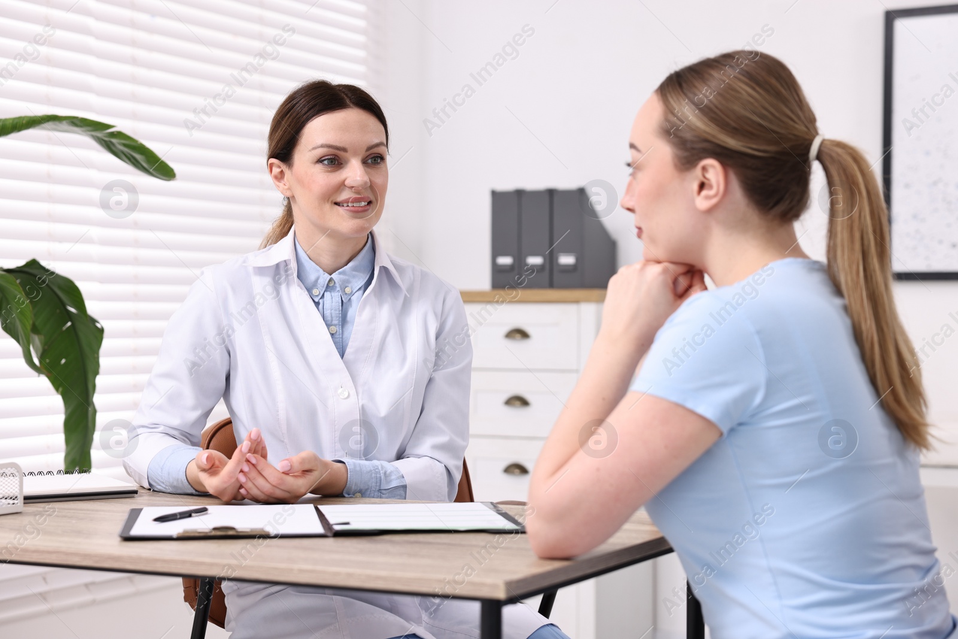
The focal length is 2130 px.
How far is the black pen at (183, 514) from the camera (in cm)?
333.6
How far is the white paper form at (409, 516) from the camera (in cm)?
334.2
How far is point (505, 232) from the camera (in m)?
5.081
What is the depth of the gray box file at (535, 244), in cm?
504.8
